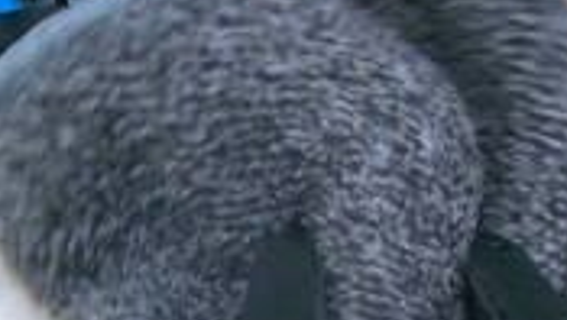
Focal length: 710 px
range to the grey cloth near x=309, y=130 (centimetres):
9.1
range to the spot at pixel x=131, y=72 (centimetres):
9.3
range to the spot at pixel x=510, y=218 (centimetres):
9.4
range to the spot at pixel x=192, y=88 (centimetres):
9.3
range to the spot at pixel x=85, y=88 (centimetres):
9.3
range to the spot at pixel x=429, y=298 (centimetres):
8.3
